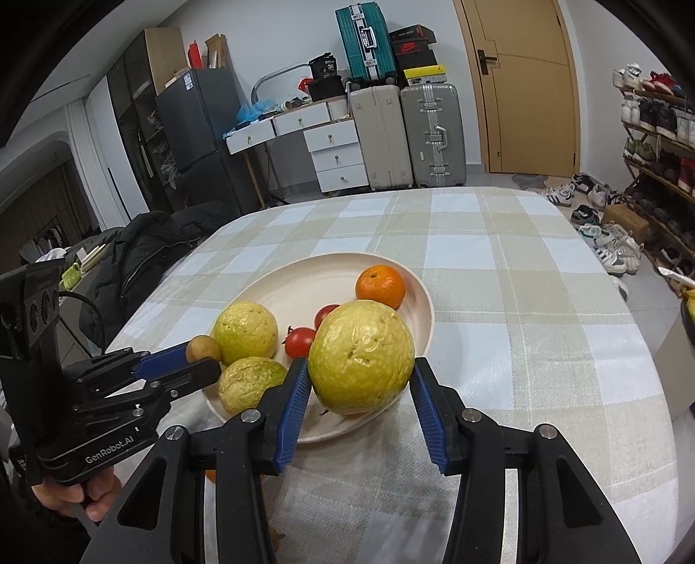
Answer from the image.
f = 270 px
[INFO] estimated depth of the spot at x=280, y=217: 49.9cm
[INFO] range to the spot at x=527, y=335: 17.7cm
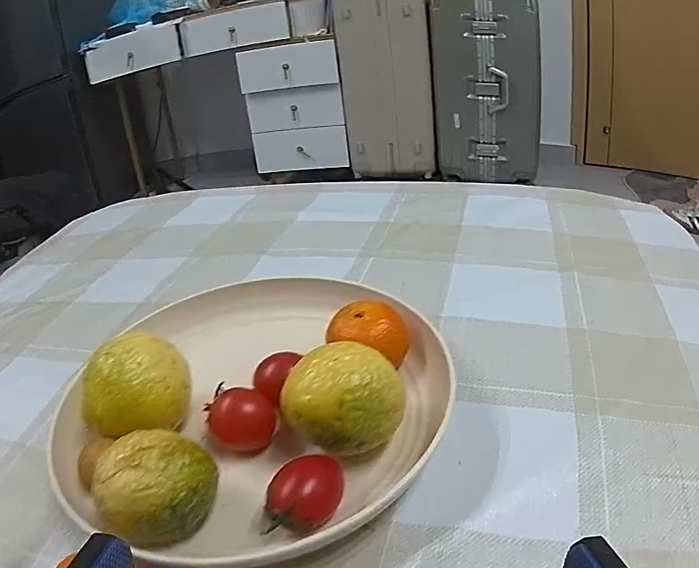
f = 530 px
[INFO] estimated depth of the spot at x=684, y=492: 18.0cm
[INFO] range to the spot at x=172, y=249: 45.6cm
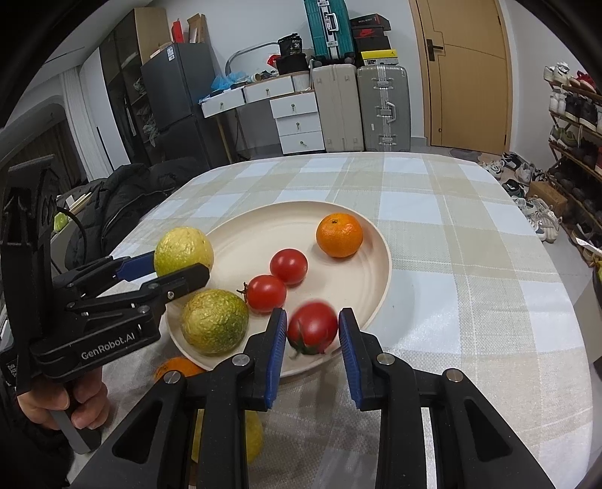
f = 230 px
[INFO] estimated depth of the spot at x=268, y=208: 25.9cm
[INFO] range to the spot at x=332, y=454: 9.4cm
